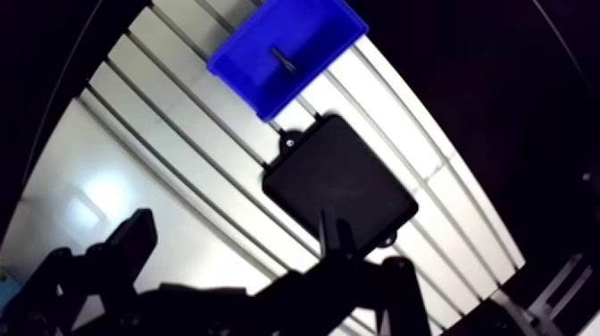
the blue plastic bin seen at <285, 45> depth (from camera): 0.419 m.
